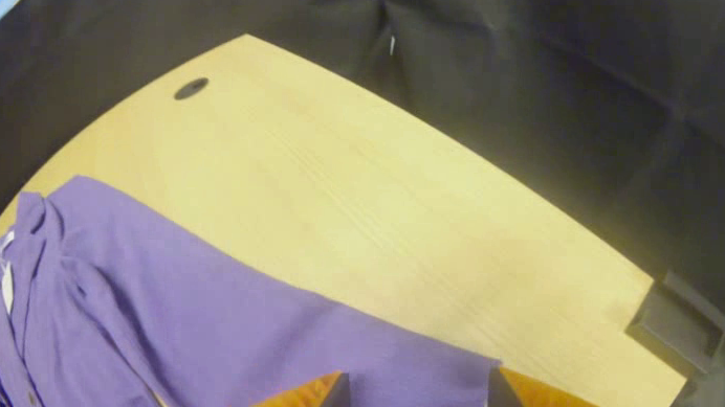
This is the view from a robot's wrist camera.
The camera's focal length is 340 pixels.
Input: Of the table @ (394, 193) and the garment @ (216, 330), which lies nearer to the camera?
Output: the garment
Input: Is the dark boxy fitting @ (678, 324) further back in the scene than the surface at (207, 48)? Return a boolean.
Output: false
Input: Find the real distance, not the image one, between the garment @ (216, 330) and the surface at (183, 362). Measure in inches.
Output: roughly 1.5 inches
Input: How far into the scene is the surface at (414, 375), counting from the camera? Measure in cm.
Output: roughly 15.8 centimeters
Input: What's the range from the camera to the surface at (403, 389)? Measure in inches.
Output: roughly 6.0 inches
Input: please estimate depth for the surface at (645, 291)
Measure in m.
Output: roughly 0.158 meters
